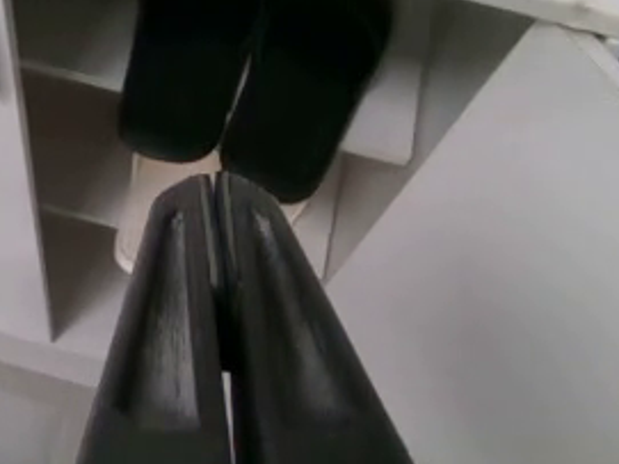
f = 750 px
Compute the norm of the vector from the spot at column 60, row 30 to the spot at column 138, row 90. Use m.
Around 0.074 metres.
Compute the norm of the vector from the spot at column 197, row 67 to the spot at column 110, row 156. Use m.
Around 0.198 metres.
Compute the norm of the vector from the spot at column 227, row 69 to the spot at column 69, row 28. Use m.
Around 0.122 metres.
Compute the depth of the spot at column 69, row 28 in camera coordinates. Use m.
About 0.534 metres.
